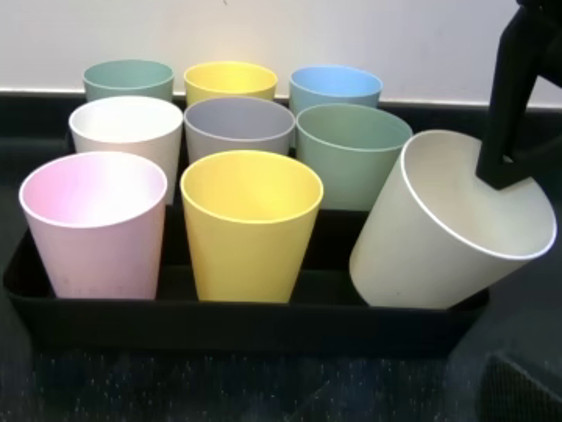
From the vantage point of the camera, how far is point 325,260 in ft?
1.147

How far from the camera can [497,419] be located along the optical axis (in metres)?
0.097

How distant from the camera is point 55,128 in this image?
45.8cm

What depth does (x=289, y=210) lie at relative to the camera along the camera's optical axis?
29.6 centimetres

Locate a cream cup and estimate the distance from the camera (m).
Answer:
(448,241), 0.238 m

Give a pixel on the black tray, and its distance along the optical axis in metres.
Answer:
(238, 324), 0.264 metres

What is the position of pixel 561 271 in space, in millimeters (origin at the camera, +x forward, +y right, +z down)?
(388, 197, 43)

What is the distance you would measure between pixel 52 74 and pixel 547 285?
1.441 ft

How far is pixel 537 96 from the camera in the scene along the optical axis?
0.519m

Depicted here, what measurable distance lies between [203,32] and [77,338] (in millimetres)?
299

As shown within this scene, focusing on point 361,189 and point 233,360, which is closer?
point 233,360

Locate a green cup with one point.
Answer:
(356, 147)

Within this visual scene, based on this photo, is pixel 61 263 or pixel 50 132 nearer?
pixel 61 263

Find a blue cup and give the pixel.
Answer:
(336,88)

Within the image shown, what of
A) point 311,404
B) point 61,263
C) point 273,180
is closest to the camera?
point 61,263

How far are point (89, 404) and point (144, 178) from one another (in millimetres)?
122

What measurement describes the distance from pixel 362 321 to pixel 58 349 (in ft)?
0.554

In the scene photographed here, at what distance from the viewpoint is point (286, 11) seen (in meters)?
0.449

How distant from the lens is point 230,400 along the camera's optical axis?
25.9cm

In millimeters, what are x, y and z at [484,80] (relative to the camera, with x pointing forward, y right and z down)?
(502, 187, -121)

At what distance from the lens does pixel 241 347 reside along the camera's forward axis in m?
0.277

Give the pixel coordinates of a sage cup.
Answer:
(127, 80)

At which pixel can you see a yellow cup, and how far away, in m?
(250, 225), 0.239 m
